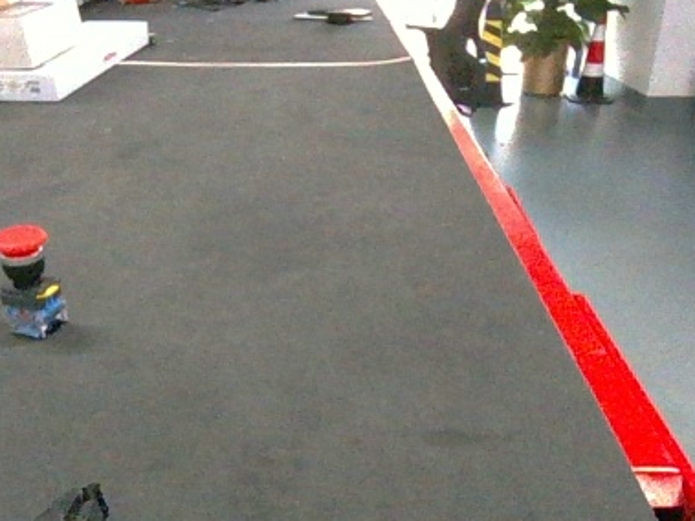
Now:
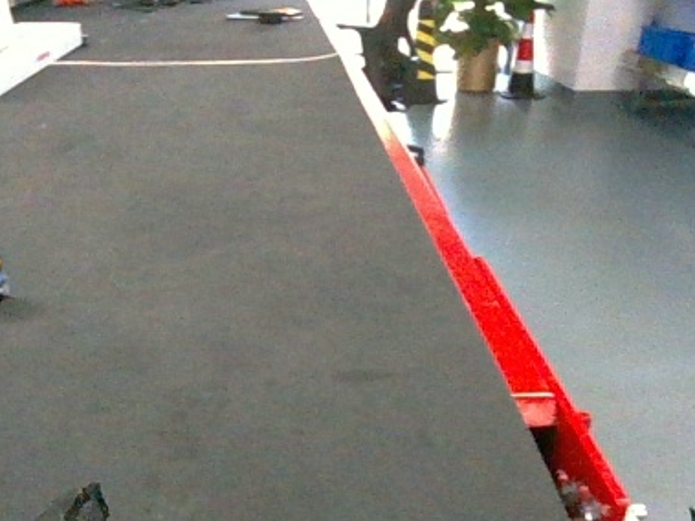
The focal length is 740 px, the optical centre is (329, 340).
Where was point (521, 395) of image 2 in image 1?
[642, 469]
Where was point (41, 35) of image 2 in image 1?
[108, 34]
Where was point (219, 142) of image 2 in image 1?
[289, 152]
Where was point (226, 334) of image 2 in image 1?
[301, 377]
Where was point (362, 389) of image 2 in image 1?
[456, 453]
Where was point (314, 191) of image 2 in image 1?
[391, 210]
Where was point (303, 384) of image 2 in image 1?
[389, 443]
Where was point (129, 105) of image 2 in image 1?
[195, 109]
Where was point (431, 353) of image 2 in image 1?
[532, 410]
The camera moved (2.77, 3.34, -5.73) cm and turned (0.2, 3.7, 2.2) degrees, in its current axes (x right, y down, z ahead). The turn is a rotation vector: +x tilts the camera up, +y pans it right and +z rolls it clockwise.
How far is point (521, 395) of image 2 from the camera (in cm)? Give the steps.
Same point in image 1: (642, 469)
Lens distortion: small
Without the rotation = (642, 469) rotated by (-0.2, -3.7, -2.2) degrees = (592, 458)
Shift in x = 592 - 521 = 71 px
Pixels from centre = 592 - 329 = 263 px
Depth = (focal length * move right - pixels from centre * move ahead) / shift = (740 * 2.77 - 263 * (-5.73)) / 71 = (2049.8 - (-1506.99)) / 71 = 3556.79 / 71 = 50.1 cm
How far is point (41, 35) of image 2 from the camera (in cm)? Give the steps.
Same point in image 1: (108, 34)
Lens distortion: small
Without the rotation = (108, 34) rotated by (-0.2, -3.7, -2.2) degrees = (43, 40)
Shift in y = 40 - 35 = 5 px, too small to triangulate
Estimated depth ~ 153.8 cm
